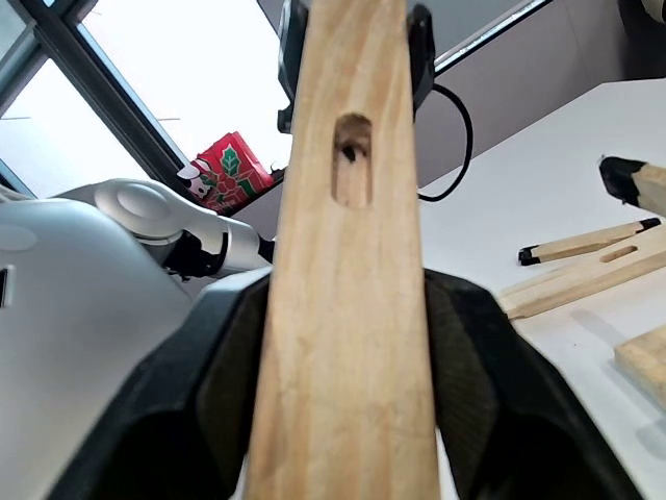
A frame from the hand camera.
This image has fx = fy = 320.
Prompt: Give me the depth of the surface at (649, 259). (Unit: centimetres) Format: JSON
Response: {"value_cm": 29.0}

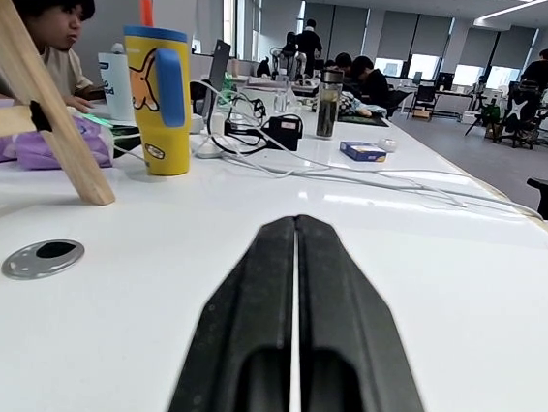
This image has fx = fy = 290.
Prompt: Give me the depth of the surface at (74, 295). (Unit: centimetres) Format: JSON
Response: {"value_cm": 23.0}

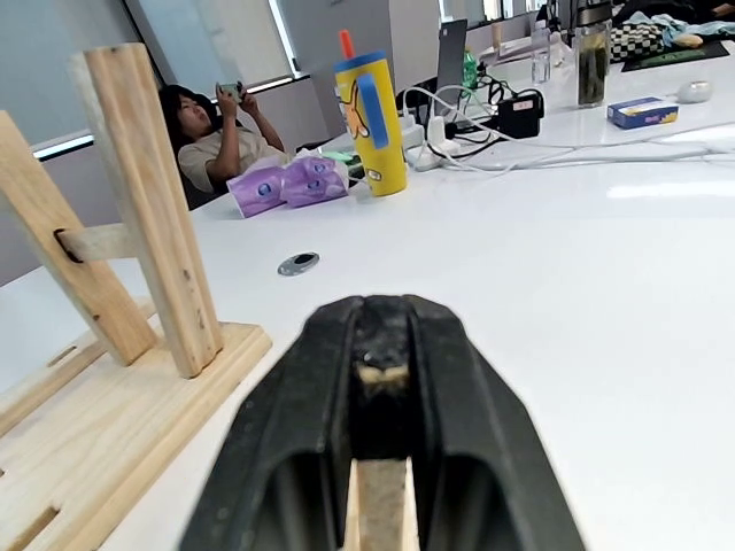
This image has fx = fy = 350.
Prompt: Give me the depth of the surface at (516, 191). (Unit: centimetres) Format: JSON
Response: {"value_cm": 48.2}

